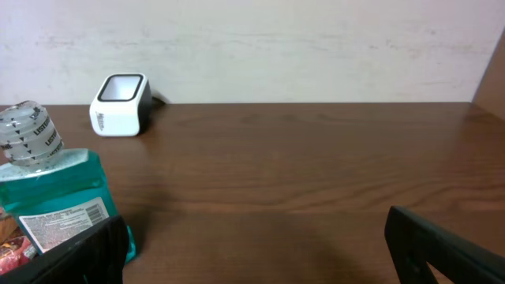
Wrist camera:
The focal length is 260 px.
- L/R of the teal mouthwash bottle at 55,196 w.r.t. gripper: left
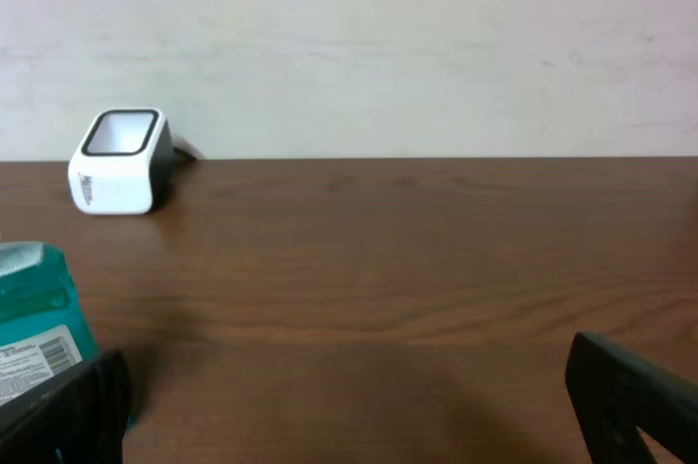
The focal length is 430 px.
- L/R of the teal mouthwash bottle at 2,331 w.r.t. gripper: left
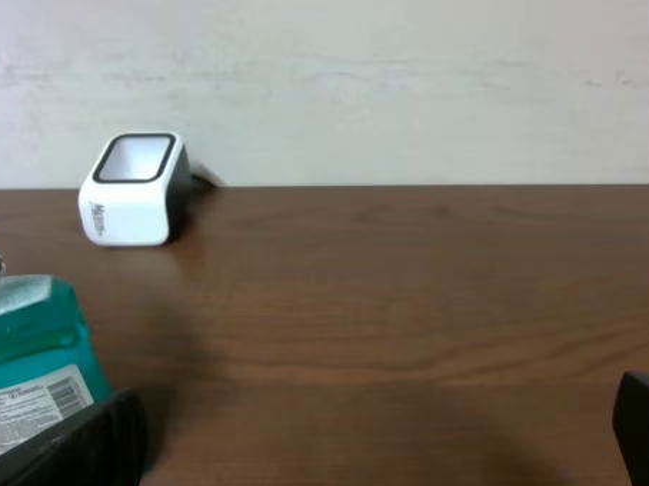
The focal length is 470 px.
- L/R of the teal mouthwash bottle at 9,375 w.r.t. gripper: left
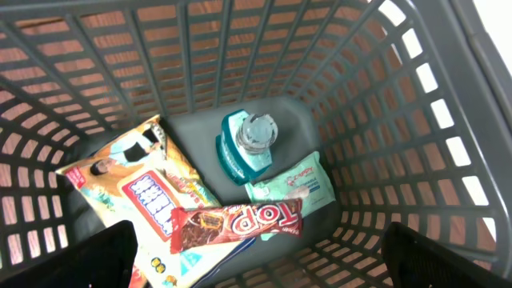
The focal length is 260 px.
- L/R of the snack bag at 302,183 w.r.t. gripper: right
